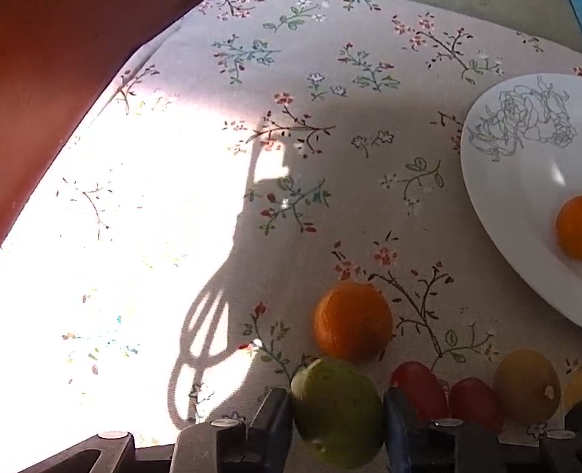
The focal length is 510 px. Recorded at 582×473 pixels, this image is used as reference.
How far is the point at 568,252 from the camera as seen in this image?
224 mm

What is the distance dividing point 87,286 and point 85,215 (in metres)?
0.044

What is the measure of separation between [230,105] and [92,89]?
0.297 feet

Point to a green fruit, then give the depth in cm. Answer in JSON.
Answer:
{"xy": [339, 411], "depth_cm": 13.5}

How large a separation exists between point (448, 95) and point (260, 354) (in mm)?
199

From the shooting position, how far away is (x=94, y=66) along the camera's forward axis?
0.292 m

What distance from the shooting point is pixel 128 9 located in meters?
0.304

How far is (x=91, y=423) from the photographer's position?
0.620 ft

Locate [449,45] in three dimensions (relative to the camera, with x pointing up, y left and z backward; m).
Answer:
(0.136, -0.108, -0.333)

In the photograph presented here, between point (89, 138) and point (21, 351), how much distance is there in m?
0.132

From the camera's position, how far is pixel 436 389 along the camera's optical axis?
184mm

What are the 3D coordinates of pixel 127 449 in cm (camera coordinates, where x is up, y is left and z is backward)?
(-4.0, 3.2, -9.0)

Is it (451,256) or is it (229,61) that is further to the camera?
(229,61)

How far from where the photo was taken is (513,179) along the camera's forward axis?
9.97 inches

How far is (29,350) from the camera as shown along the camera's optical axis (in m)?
0.207

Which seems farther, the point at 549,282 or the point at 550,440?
the point at 549,282

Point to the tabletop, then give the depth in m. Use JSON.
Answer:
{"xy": [176, 187], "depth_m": 0.262}

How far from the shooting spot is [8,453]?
0.179 meters
